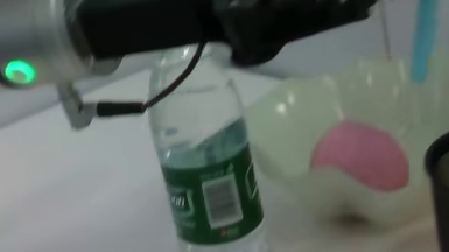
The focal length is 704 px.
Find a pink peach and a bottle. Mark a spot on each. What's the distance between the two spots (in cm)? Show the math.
Pink peach: pixel (362, 158), depth ~ 46.4 cm
Bottle: pixel (210, 178), depth ~ 43.6 cm
Gap in the image plane ~ 10.1 cm
Depth gap = 46.4 - 43.6 = 2.8 cm
Distance = sqrt(gap in the image plane**2 + depth gap**2) = sqrt(10.1**2 + 2.8**2) = 10.5 cm
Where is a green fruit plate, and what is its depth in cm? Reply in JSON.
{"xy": [307, 109], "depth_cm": 59.7}
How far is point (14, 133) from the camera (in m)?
0.83
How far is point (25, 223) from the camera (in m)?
0.60
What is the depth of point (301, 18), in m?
0.28
